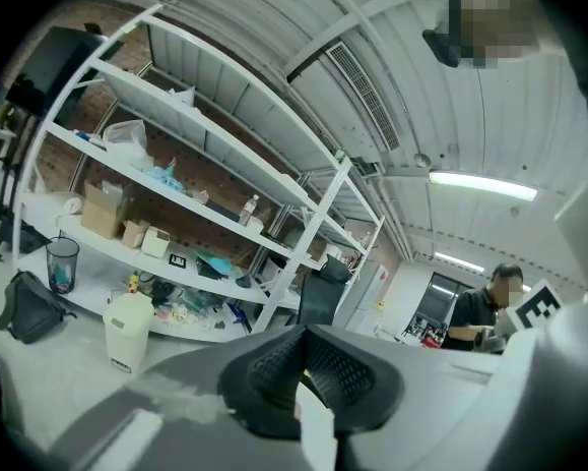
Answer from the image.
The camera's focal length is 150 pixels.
sensor-to-point (173, 135) distance: 0.96 meters.
sensor-to-point (189, 290) distance: 1.13 meters.
sensor-to-point (365, 134) distance: 1.42 meters.
sensor-to-point (372, 181) distance: 2.05 meters.
sensor-to-point (177, 327) distance: 0.79 meters.
sensor-to-point (371, 318) distance: 2.68 meters.
Euclidean point (372, 181)–point (365, 134): 0.79 meters.
depth reading for point (282, 204): 1.62 meters.
